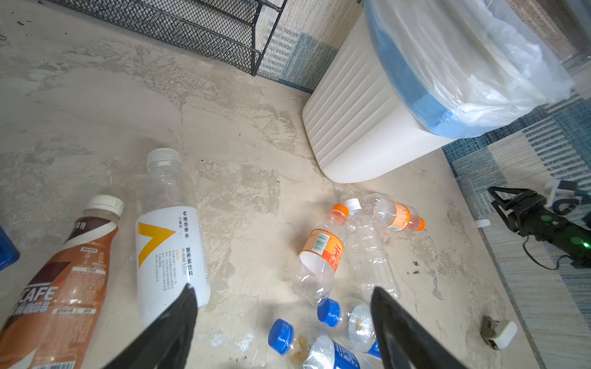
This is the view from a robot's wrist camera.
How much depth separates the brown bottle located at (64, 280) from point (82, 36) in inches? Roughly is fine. 6
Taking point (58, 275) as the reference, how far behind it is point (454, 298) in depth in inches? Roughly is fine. 11
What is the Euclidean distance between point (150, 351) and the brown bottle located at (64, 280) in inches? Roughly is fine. 8
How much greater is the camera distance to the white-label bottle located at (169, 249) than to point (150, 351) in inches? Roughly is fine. 6
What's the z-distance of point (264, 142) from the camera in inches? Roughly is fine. 16
